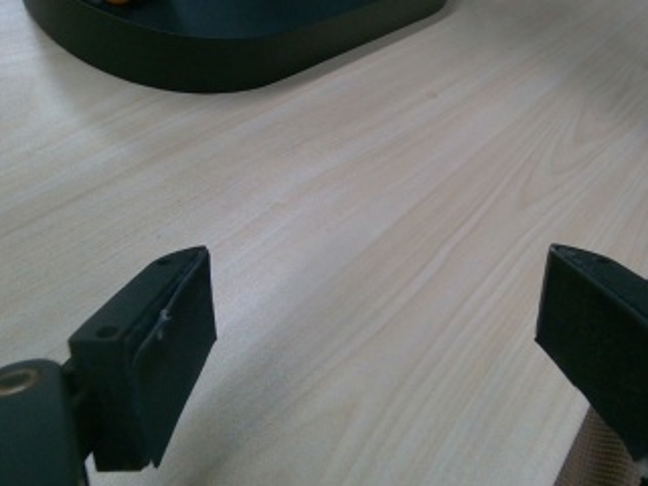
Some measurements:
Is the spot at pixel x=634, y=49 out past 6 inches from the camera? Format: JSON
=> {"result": true}
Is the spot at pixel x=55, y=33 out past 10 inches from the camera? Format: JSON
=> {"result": false}
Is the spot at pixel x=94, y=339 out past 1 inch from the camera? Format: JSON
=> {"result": true}
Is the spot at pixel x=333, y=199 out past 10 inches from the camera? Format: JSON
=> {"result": false}
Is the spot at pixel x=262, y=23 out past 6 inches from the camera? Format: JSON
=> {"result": true}
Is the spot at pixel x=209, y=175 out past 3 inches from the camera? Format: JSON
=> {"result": true}
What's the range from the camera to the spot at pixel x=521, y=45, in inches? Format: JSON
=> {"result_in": 12.4}
